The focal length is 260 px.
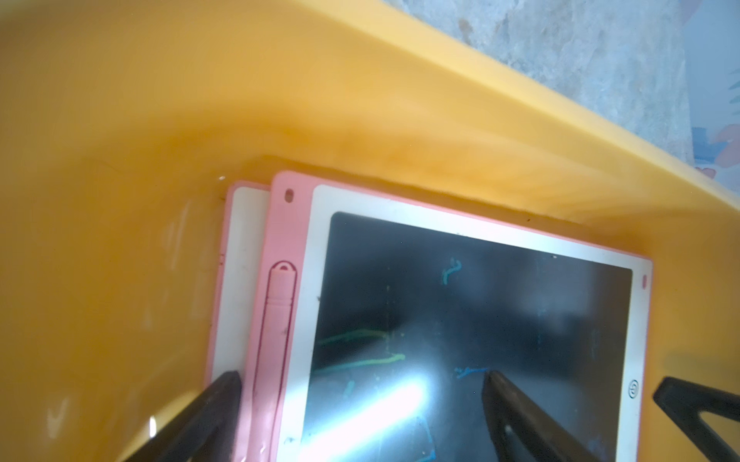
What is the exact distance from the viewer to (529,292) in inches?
5.70

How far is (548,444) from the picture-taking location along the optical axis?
0.062 meters

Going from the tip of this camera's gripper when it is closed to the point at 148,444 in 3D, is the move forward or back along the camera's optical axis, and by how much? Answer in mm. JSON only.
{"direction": "back", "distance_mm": 34}

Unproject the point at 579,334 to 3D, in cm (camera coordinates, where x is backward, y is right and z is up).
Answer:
(-15.7, 13.1, -5.6)

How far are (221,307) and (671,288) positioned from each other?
0.262 meters

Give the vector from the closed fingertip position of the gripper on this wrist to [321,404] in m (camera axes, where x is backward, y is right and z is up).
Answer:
(-0.010, -0.018, -0.014)

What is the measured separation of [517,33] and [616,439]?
25.7 cm

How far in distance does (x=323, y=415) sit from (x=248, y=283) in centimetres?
5.9

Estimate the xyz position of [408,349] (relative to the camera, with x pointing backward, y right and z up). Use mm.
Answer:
(-120, 20, -49)

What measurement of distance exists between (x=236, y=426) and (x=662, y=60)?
472mm

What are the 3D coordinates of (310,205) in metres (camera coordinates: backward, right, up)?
(-0.103, -0.022, 0.011)

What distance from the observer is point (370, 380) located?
0.114 m

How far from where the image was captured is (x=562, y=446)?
2.39 inches

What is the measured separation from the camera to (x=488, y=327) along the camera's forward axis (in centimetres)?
13.5

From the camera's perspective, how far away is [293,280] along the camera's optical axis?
102 mm

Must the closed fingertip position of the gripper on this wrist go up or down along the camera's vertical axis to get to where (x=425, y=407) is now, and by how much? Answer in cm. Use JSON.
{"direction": "down", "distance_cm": 2.7}

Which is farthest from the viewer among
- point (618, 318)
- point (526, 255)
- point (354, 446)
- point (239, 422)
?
point (618, 318)

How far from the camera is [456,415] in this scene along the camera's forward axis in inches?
5.09

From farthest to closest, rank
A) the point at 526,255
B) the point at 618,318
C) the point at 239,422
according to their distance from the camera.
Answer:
the point at 618,318, the point at 526,255, the point at 239,422

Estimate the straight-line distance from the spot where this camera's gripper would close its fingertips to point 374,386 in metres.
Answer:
0.024

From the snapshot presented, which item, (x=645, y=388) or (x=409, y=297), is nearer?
(x=409, y=297)

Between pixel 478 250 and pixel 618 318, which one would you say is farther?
pixel 618 318

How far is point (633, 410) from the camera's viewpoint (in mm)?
168

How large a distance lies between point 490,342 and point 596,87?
23.7cm

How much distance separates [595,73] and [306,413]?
32.2 cm

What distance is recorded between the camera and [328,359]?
107 millimetres

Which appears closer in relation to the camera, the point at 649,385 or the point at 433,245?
the point at 433,245
